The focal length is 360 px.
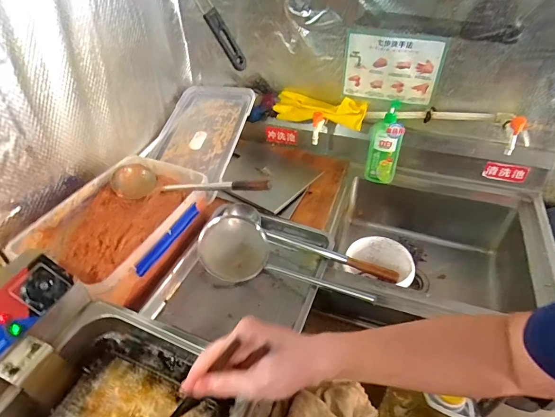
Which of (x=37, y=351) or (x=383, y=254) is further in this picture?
(x=383, y=254)

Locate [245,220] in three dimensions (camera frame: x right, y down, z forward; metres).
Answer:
(-0.084, 0.032, 0.949)

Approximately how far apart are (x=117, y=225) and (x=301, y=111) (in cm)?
61.8

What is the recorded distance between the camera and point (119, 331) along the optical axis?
25.08 inches

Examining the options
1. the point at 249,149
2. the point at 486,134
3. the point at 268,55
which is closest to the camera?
the point at 486,134

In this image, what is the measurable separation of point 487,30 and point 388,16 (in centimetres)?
20.2

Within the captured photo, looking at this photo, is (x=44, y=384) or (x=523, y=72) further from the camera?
(x=523, y=72)

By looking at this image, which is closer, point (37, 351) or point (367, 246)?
point (37, 351)

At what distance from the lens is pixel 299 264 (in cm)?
95.9

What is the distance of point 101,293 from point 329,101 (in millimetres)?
808

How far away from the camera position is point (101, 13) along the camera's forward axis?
0.835m

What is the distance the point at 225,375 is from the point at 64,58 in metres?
0.781

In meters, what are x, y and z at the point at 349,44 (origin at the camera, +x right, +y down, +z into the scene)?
(0.184, -0.420, 0.923)

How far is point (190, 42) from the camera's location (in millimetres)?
1107

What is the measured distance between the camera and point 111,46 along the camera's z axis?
895 mm

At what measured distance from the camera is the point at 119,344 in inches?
24.66

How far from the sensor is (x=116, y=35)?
2.936 ft

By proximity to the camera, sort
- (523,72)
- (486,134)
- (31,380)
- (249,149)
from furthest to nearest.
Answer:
(249,149)
(486,134)
(523,72)
(31,380)

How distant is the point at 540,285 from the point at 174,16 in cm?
117.9

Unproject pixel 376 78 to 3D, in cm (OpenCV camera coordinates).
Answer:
(26.9, -35.3, 97.9)

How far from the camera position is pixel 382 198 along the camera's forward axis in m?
1.168

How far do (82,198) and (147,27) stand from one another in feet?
1.605

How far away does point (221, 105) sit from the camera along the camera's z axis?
1.147 metres
